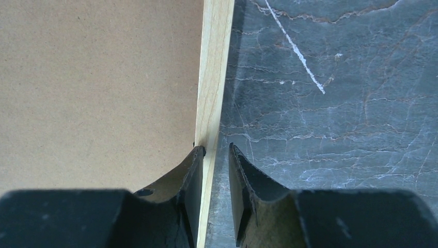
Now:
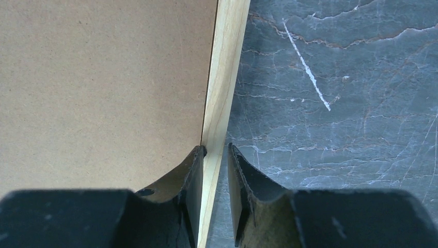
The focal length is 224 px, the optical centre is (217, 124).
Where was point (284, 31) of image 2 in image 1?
[266, 8]
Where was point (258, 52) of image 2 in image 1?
[241, 31]
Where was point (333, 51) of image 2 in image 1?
[321, 27]
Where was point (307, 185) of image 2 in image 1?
[307, 179]
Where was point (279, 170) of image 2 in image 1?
[275, 162]
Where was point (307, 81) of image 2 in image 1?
[296, 61]
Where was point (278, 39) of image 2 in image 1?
[261, 16]
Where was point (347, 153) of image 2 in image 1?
[349, 142]
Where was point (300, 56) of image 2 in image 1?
[286, 34]
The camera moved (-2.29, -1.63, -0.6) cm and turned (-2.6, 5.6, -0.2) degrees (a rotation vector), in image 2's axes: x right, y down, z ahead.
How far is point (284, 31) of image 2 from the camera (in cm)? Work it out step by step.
Match in image 1: (266, 8)
Lens distortion: small
With the camera's turn undone = (266, 8) rotated by (2.6, -5.6, 0.2) degrees = (245, -3)
Disparity in x = 245 − 284 = -39 px
Pixels from centre = 245 − 217 = 28 px
Depth = (focal length × move right − pixels from centre × move ahead) ÷ disparity = (224 × (-2.29) − 28 × (-0.6)) ÷ (-39) = (-512.96 − (-16.8)) ÷ (-39) = -496.16 ÷ (-39) = 12.7 cm
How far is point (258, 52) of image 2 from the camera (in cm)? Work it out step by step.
Match in image 1: (241, 31)
Lens distortion: small
With the camera's turn undone = (241, 31) rotated by (2.6, -5.6, 0.2) degrees = (220, 19)
Disparity in x = 220 − 258 = -38 px
Pixels from centre = 220 − 217 = 3 px
Depth = (focal length × move right − pixels from centre × move ahead) ÷ disparity = (224 × (-2.29) − 3 × (-0.6)) ÷ (-38) = (-512.96 − (-1.8)) ÷ (-38) = -511.16 ÷ (-38) = 13.5 cm
